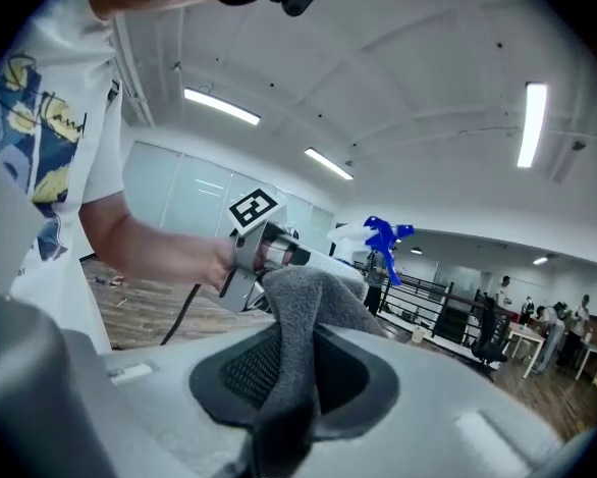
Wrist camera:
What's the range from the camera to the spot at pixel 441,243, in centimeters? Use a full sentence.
The distance from the camera to the spot at pixel 441,243 is 466.3 cm.
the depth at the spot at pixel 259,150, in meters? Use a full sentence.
In camera coordinates, the spot at pixel 259,150 has a depth of 3.087 m.
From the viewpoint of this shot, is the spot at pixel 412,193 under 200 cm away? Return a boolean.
false
